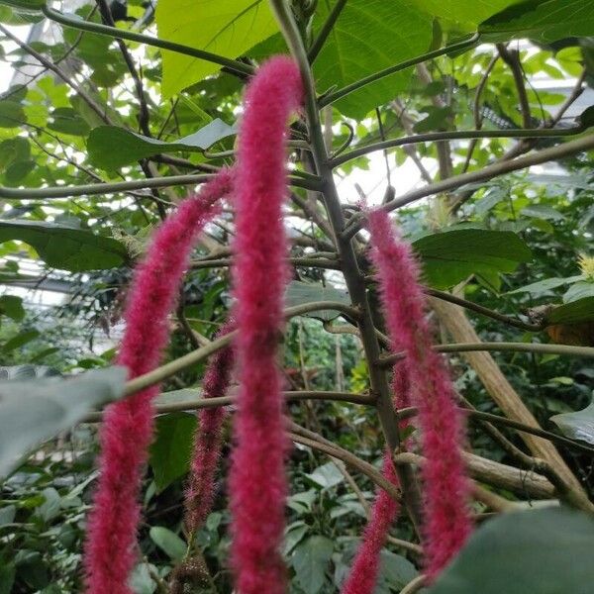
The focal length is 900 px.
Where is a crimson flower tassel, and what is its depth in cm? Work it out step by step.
Location: (425, 396)
Edge pixels: (380, 209), (454, 553)
Apparent size = sqrt((454 - 380)**2 + (553 - 209)**2) = 352 px
Physical size ~ 23.7 cm
Distance from the camera = focal length * physical size / apparent size = 900 * 23.7 / 352 = 60.6 cm
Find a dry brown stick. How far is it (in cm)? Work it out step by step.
Location: (501, 389)
Edge pixels: (434, 298), (584, 502)
Apparent size = sqrt((584 - 434)**2 + (502 - 298)**2) = 253 px
Physical size ~ 42.0 cm
Distance from the camera = focal length * physical size / apparent size = 900 * 42.0 / 253 = 149.4 cm
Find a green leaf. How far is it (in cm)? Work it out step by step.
Location: (141, 146)
Edge pixels: (89, 149), (236, 132)
Apparent size = sqrt((236 - 89)**2 + (149 - 132)**2) = 148 px
Physical size ~ 14.4 cm
Distance from the camera = focal length * physical size / apparent size = 900 * 14.4 / 148 = 87.6 cm
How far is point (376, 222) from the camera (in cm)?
70.0
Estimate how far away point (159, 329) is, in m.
0.631
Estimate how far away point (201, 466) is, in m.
0.751
